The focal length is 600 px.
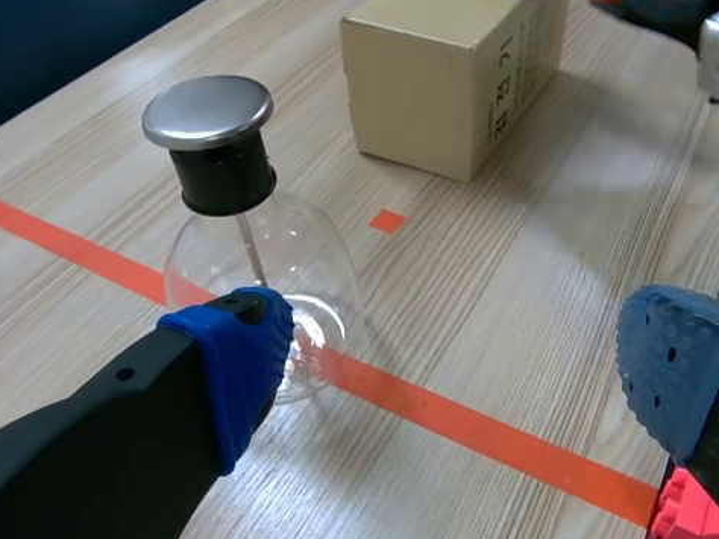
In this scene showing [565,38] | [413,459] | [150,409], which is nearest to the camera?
[150,409]

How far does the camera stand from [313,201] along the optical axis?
16.78 inches

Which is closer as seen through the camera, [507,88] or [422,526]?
[422,526]

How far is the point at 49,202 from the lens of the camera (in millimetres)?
467

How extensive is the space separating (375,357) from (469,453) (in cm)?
7.5

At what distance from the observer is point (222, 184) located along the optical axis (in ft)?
0.784

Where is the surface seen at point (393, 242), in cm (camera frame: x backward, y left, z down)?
(-38.8, -2.3, -1.8)

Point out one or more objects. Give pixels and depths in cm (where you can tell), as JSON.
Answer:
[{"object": "cardboard box", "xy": [442, 56], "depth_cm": 36.6}, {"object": "flask", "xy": [244, 278]}]

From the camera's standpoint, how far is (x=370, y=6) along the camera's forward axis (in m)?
0.394

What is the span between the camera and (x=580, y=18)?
0.559 metres

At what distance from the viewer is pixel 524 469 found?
0.270 metres

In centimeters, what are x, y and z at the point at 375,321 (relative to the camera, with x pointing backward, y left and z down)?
(-34.6, -1.0, 3.0)

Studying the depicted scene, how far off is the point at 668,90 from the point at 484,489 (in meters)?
0.368

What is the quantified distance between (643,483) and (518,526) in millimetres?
61

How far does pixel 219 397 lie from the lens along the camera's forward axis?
10.3 centimetres

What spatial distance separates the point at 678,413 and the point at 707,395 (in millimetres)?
10

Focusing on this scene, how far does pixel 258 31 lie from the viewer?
625mm
